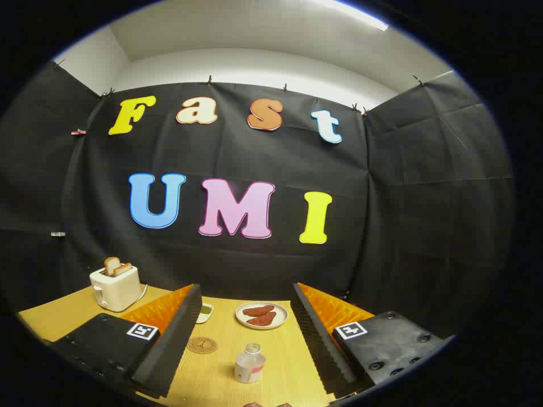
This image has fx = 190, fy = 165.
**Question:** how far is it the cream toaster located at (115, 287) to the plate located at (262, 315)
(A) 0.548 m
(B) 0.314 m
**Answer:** (A) 0.548 m

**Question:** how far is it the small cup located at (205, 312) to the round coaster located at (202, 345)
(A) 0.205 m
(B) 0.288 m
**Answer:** (A) 0.205 m

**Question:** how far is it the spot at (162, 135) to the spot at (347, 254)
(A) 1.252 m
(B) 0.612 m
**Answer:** (A) 1.252 m

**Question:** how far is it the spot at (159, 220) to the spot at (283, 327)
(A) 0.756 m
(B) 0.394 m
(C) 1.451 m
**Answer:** (A) 0.756 m

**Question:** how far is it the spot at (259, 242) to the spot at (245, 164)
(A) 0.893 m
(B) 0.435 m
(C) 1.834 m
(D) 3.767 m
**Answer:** (B) 0.435 m

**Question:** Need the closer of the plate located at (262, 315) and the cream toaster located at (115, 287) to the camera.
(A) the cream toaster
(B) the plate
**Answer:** (A) the cream toaster

